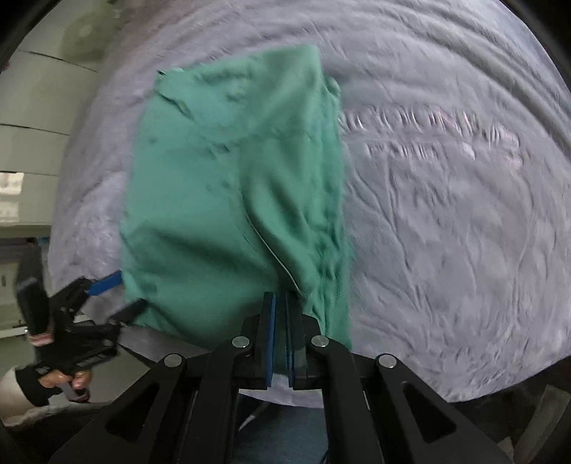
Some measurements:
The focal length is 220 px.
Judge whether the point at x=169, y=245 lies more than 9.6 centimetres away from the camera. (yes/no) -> Yes.
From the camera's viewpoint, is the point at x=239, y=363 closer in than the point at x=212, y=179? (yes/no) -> Yes.
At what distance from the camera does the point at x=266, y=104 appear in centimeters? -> 15.3 centimetres.
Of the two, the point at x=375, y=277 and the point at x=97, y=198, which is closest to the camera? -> The point at x=375, y=277.
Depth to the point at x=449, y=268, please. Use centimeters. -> 11.5 centimetres.
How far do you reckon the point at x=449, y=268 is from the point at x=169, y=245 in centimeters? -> 21.1 centimetres.
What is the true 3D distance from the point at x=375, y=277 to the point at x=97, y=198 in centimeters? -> 49.5 centimetres.
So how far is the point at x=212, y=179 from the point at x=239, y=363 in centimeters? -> 13.9 centimetres.
